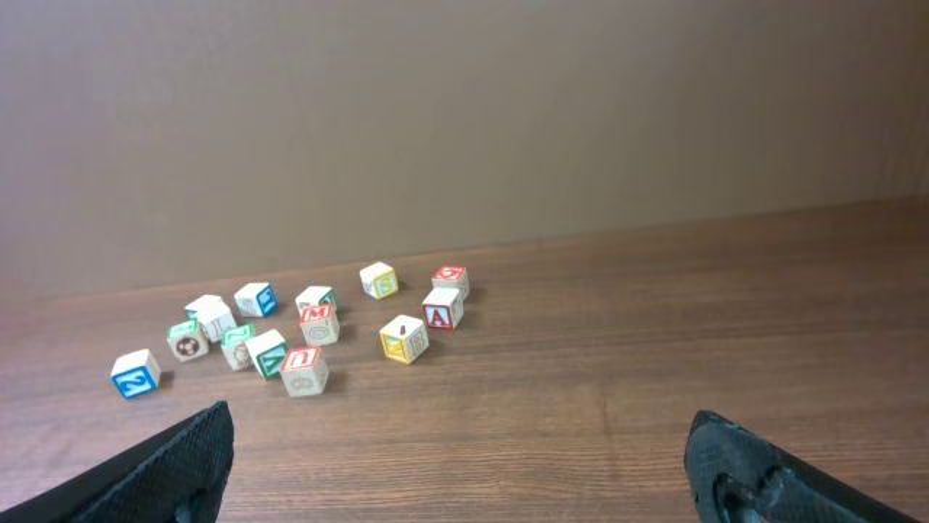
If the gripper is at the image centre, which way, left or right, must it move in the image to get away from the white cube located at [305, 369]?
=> right
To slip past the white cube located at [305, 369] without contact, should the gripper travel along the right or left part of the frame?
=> right
